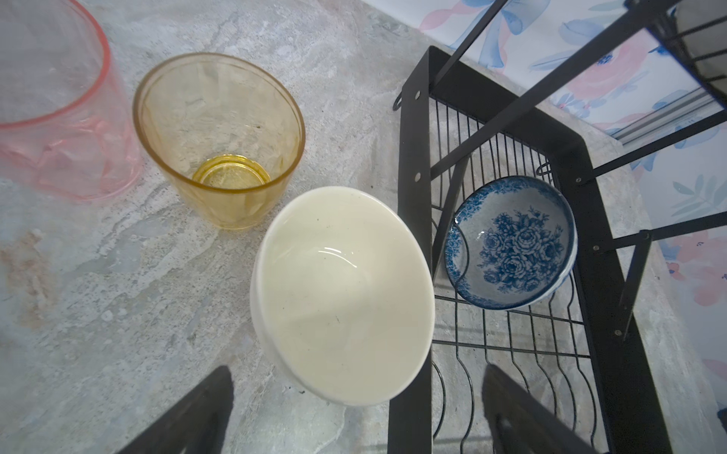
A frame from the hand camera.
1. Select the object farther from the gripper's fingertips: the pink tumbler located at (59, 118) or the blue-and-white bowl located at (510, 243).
the blue-and-white bowl
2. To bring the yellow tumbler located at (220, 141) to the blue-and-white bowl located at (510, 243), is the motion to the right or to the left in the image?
right
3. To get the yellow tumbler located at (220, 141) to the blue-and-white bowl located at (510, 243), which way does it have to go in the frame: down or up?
down
